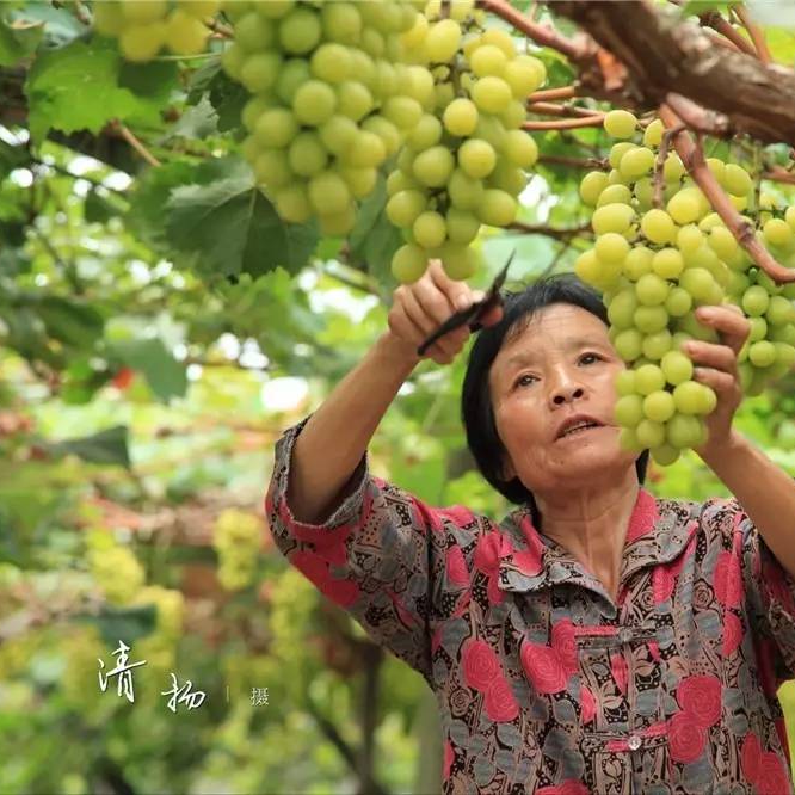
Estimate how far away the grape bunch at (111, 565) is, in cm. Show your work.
Endpoints: (88, 530), (134, 597)
Physical size ≈ 26.2 cm
Size in the image = √((134 - 88)² + (597 - 530)²) = 81 px
Focal length ≈ 1380 px
Distance from the camera = focal length × physical size / size in the image = 1380 × 26.2 / 81 = 446.4 cm
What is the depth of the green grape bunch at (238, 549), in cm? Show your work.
Endpoints: (236, 507), (236, 591)
Physical size ≈ 29.4 cm
Size in the image = 591 - 507 = 84 px
Distance from the camera = focal length × physical size / size in the image = 1380 × 29.4 / 84 = 483.0 cm
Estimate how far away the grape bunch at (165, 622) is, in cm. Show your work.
Endpoints: (159, 585), (159, 667)
Physical size ≈ 29.3 cm
Size in the image = 667 - 585 = 82 px
Distance from the camera = focal length × physical size / size in the image = 1380 × 29.3 / 82 = 493.1 cm
